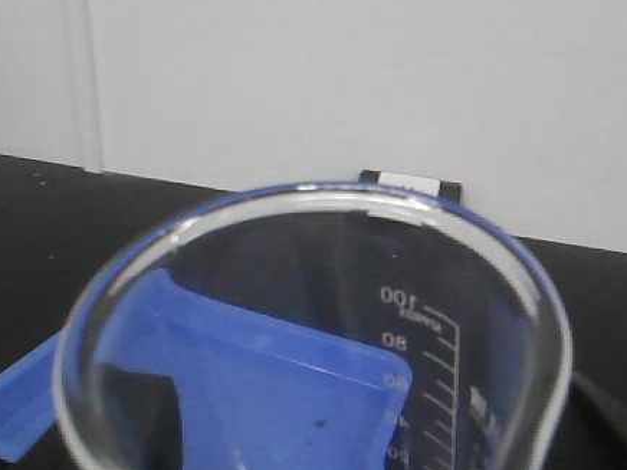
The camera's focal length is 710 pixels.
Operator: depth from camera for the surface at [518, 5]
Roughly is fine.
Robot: Roughly 88cm.
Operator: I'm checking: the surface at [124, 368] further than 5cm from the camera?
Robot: Yes.
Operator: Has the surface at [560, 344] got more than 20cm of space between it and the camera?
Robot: No.
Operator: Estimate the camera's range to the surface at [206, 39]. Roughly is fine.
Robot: Roughly 102cm.
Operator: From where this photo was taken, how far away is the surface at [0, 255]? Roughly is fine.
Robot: Roughly 87cm.
